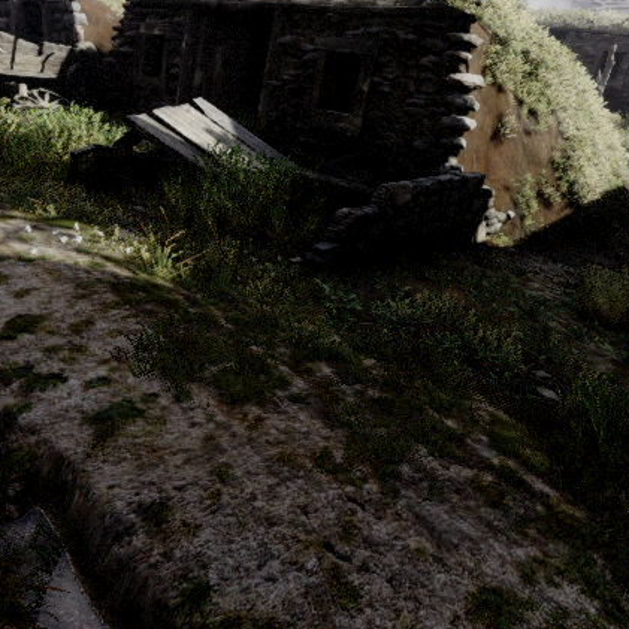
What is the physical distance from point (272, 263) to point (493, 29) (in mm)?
4791

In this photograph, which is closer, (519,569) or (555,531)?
(519,569)

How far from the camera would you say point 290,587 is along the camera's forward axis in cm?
166

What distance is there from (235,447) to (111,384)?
0.73 meters

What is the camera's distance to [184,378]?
2.51 metres

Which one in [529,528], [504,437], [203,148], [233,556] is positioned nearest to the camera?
[233,556]

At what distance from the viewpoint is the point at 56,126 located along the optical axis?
6488mm

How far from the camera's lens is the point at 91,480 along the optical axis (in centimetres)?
189

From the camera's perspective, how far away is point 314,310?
3.75 meters

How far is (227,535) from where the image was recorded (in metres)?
1.78

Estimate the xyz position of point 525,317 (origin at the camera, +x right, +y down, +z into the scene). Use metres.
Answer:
(1.83, 0.01, 4.19)

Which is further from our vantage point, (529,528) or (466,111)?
(466,111)

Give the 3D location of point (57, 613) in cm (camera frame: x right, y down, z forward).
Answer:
(-76, 87, 149)

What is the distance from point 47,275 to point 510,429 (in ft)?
10.1

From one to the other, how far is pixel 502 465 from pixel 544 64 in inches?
288

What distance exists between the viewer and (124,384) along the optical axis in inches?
94.3

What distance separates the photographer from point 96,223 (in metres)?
4.29

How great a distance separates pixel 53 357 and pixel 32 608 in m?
1.34

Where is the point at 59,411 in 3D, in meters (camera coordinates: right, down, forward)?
(-1.15, 0.43, 2.18)

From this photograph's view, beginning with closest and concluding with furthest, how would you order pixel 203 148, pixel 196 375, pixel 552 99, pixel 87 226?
pixel 196 375 < pixel 87 226 < pixel 203 148 < pixel 552 99

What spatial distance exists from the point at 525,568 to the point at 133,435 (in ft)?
5.37

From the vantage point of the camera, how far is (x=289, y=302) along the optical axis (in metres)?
3.43

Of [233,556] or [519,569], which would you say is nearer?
[233,556]
